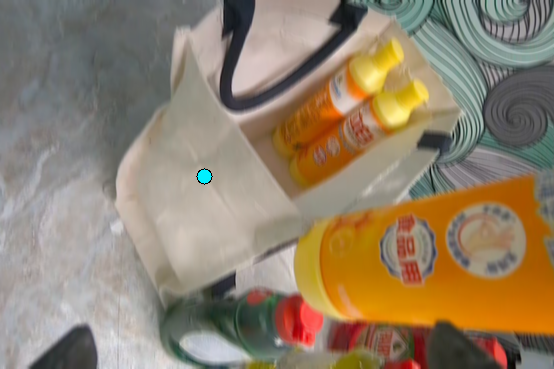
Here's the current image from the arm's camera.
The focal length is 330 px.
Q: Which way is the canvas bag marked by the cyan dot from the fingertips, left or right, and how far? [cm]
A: 4.2 cm left, more or less.
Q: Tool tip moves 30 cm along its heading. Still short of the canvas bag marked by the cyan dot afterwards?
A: No.
